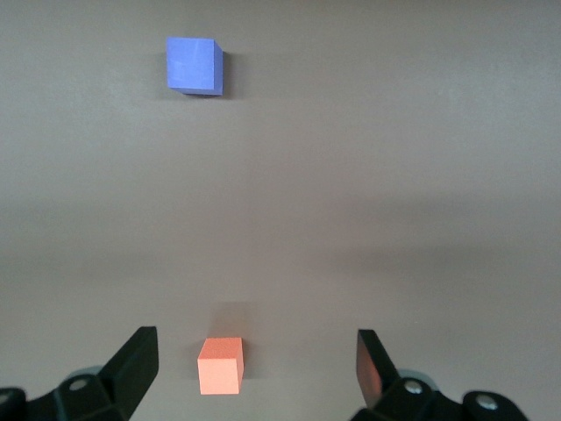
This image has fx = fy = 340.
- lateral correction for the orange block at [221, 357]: left
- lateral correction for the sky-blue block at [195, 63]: left
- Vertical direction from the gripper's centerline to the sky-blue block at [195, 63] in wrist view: up
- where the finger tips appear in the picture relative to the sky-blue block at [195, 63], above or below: below
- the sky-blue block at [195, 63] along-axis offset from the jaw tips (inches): 11.1
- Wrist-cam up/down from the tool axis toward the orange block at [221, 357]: down
